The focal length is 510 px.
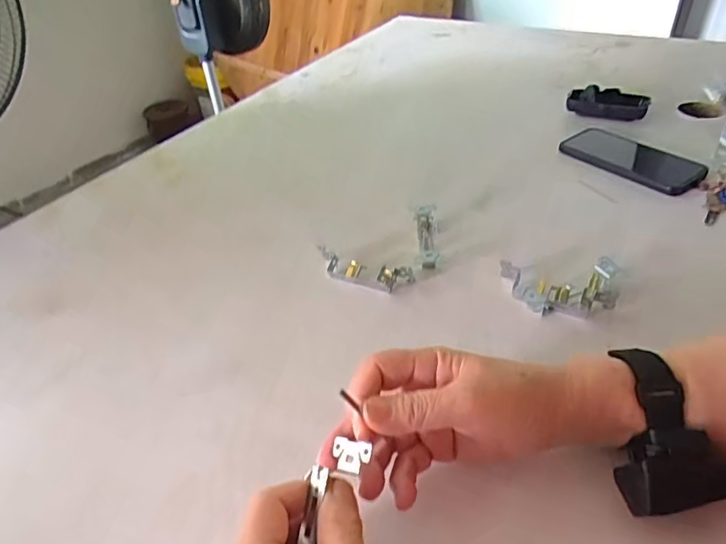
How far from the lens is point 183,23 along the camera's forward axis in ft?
5.033

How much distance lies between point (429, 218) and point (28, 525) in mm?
450

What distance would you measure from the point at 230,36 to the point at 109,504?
157.4 cm

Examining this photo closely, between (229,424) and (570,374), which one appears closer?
(570,374)

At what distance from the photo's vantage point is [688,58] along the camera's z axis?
107.4cm

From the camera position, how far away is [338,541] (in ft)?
0.857

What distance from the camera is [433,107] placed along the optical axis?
100.2cm

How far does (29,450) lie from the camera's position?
0.402 m

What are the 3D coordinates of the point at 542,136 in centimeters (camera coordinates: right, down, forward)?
(31.6, -23.8, 90.4)

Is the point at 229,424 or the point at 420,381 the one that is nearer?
the point at 420,381

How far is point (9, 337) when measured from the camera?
49.5cm

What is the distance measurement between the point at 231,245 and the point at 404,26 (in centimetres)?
88.6

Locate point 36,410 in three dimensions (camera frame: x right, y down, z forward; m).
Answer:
(-0.272, 0.116, 0.427)

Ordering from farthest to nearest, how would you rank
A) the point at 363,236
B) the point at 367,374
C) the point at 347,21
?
the point at 347,21, the point at 363,236, the point at 367,374

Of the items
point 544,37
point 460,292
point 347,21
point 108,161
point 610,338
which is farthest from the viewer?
point 108,161

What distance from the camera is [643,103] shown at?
2.551ft

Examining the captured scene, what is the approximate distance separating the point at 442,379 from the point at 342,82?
82.8 centimetres

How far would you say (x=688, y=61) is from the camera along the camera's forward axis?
1.078 m

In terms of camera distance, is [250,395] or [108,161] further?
[108,161]

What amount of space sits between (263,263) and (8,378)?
25.5 cm

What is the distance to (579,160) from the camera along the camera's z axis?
0.690 m

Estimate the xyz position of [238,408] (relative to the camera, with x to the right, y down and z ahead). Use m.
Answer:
(-0.101, 0.111, 0.416)

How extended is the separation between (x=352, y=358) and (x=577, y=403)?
19.6cm
